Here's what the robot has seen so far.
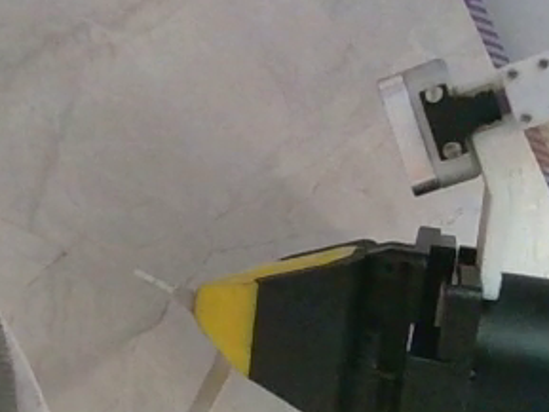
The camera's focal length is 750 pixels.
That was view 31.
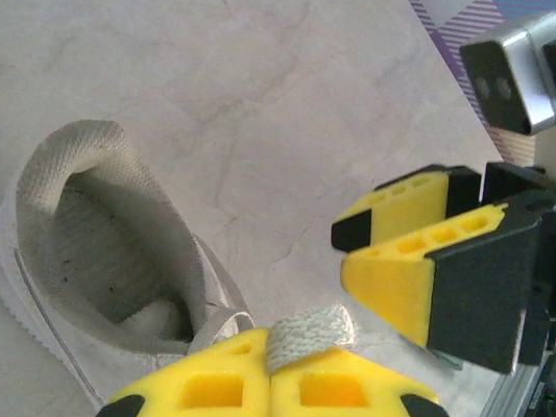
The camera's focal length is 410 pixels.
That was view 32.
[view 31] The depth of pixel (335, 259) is 0.26m.
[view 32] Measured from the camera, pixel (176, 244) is 0.19m away.
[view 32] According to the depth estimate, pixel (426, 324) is 0.14m from the camera.
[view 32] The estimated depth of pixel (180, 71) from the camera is 0.33m.
